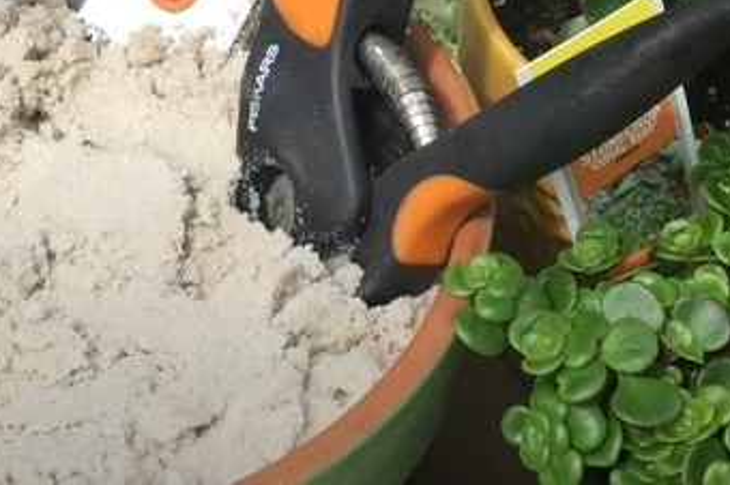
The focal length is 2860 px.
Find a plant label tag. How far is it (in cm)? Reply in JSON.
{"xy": [632, 149], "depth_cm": 70.0}
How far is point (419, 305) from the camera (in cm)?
65.6
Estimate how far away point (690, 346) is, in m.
0.614
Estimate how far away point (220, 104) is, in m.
0.708
